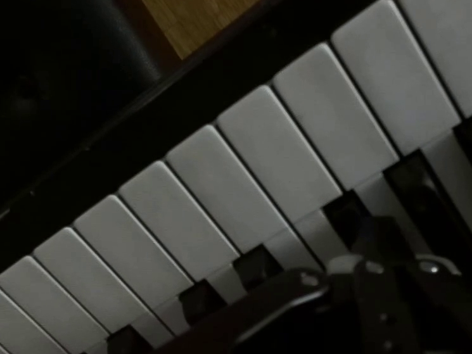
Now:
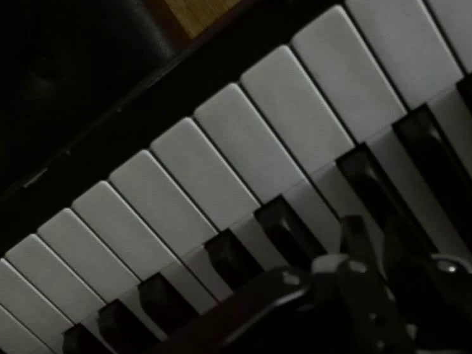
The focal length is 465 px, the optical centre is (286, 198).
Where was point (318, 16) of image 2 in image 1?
[302, 54]
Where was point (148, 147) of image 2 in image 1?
[116, 192]
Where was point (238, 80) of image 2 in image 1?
[214, 121]
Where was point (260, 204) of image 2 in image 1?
[239, 253]
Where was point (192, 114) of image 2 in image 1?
[165, 157]
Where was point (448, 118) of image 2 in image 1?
[445, 166]
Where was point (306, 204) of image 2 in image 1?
[290, 254]
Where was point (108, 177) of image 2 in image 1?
[72, 223]
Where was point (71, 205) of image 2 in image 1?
[32, 253]
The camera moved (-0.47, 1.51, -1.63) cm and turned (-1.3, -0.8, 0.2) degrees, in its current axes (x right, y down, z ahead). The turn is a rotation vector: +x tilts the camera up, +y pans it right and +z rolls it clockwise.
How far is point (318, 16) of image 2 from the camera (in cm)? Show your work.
Same point in image 1: (302, 54)
Lens distortion: small
With the camera's turn undone = (302, 54) rotated by (1.3, 0.8, -0.2) degrees = (308, 42)
Shift in y = 42 − 16 = 26 px
Pixels from centre = 42 − 198 = -156 px
Depth = (focal length × move down − pixels from centre × move ahead) ÷ shift = (465 × 1.51 − (-156) × (-1.63)) ÷ 26 = (702.15 − 254.28) ÷ 26 = 447.87 ÷ 26 = 17.2 cm
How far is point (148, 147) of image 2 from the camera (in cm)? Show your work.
Same point in image 1: (116, 192)
Lens distortion: small
With the camera's turn undone = (116, 192) rotated by (1.3, 0.8, -0.2) degrees = (123, 182)
Shift in y = 182 − 147 = 35 px
Pixels from centre = 182 − 198 = -16 px
Depth = (focal length × move down − pixels from centre × move ahead) ÷ shift = (465 × 1.51 − (-16) × (-1.63)) ÷ 35 = (702.15 − 26.08) ÷ 35 = 676.07 ÷ 35 = 19.3 cm
